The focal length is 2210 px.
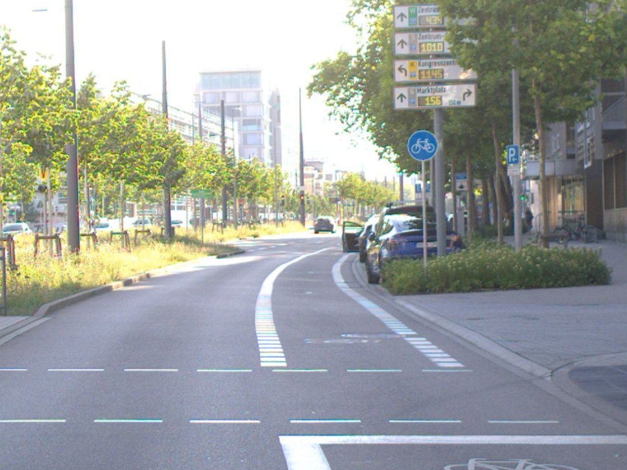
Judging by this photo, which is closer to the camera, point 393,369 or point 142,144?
point 393,369

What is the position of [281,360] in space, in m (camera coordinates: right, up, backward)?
(-0.32, -1.25, -22.22)

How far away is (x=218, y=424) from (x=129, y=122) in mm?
50110

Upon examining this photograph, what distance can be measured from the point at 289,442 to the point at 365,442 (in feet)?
1.63

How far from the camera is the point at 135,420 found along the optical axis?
1586 cm

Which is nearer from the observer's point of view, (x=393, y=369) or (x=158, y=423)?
(x=158, y=423)

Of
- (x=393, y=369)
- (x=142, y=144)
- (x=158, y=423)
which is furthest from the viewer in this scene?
(x=142, y=144)

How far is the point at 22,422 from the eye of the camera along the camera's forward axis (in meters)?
15.7

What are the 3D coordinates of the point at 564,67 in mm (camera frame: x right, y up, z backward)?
(5065, 3366, -45042)

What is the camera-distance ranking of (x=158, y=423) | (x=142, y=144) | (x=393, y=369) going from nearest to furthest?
1. (x=158, y=423)
2. (x=393, y=369)
3. (x=142, y=144)

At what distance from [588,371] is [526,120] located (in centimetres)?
3369

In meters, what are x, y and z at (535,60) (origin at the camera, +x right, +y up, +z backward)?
(4.41, 3.46, -44.45)

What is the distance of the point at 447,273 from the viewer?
43509 millimetres

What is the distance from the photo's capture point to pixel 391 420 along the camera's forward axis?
52.5ft

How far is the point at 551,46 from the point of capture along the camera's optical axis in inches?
1732

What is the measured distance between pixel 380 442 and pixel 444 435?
2.07 ft

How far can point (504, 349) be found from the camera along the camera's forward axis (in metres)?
24.1

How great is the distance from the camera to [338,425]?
1564cm

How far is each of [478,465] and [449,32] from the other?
1354 inches

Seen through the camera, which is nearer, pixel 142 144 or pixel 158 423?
pixel 158 423

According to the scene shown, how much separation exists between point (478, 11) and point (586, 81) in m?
3.02

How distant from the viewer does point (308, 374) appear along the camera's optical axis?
20.4 m

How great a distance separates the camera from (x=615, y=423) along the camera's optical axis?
15930mm
